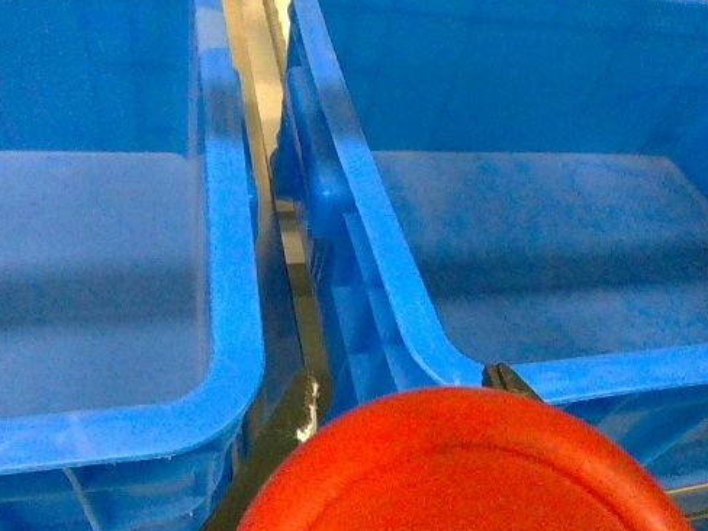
What's the distance to the point at (106,332) from the camera position in centimeters?
approximately 35.3 centimeters
Distance from the point at (106,332) to the point at (68,228) in centimeters?
approximately 9.0 centimeters
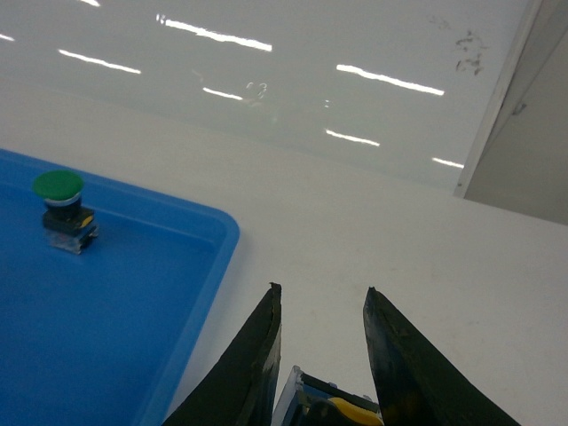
What's the distance to the white desk near (372,239) from the camera position in centimeters?
approximately 46.2 centimeters
Distance from the white desk near (372,239) to the shallow blue tray near (177,294) in centimeters?
approximately 24.9 centimeters
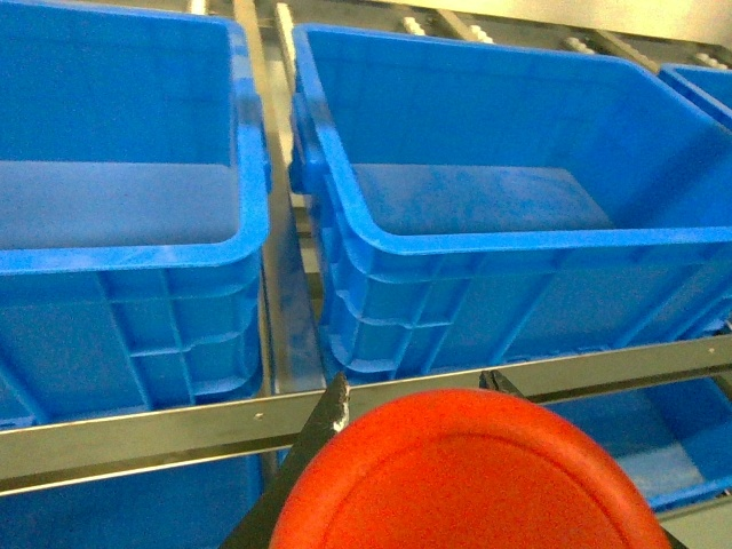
What's the distance to the point at (392,471) from the camera position in centimeters?
approximately 7.2 centimeters
Distance from the point at (610,31) to the point at (392,471) in centimeters?
approximately 147.6 centimeters
